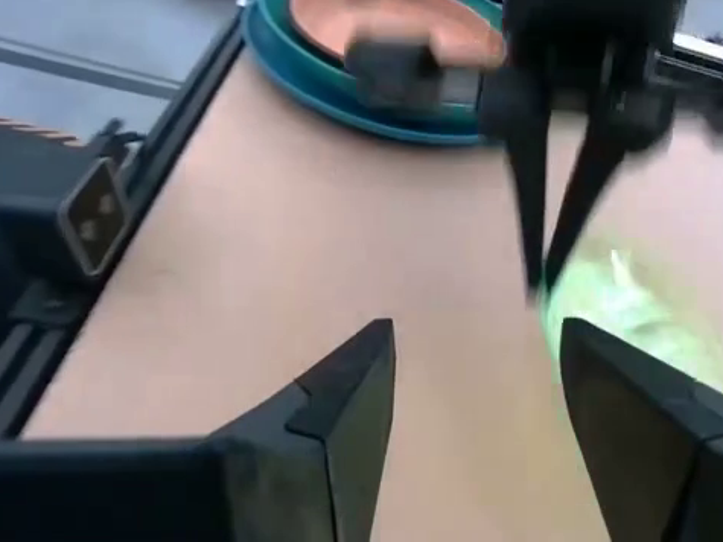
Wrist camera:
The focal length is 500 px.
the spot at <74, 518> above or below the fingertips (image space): below
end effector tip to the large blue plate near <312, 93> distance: 296mm
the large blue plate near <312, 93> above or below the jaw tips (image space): above
